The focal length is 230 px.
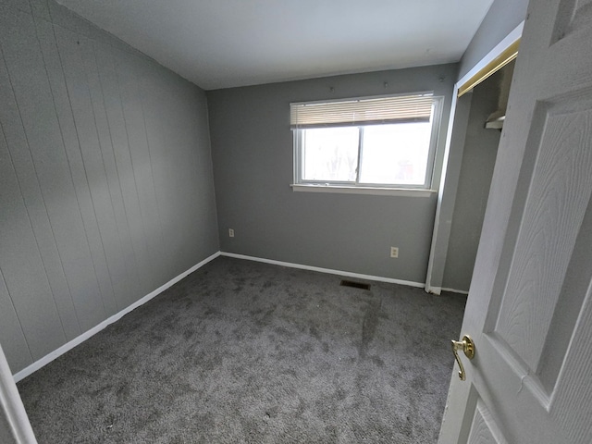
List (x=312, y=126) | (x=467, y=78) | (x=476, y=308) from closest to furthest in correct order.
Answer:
(x=476, y=308) → (x=467, y=78) → (x=312, y=126)

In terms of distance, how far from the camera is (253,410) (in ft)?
4.33

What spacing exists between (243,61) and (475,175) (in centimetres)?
245

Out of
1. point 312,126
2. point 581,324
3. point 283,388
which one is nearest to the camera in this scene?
point 581,324

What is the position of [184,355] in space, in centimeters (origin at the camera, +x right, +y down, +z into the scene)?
(-82, 98, 169)

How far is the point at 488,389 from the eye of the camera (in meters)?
0.58

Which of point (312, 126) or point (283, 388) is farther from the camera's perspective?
point (312, 126)

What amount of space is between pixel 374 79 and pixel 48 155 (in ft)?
8.98

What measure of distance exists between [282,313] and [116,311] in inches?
59.1

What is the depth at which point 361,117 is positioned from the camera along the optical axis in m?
2.37

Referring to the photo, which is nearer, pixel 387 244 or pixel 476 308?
pixel 476 308

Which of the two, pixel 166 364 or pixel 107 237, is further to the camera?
pixel 107 237

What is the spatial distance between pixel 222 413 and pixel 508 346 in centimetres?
143

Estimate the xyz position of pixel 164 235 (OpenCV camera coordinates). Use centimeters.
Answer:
(-144, 15, 251)

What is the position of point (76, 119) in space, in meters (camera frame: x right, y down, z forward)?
(-1.62, -0.75, 1.69)

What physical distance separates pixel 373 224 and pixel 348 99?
1.35 meters

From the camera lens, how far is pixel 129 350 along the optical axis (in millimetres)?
1735

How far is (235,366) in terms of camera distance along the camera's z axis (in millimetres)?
1604

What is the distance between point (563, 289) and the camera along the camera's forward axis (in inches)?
15.9

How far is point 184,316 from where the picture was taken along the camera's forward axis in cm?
211

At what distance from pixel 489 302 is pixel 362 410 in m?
1.13

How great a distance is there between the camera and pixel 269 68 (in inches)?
91.0

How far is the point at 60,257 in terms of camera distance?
1.68 m
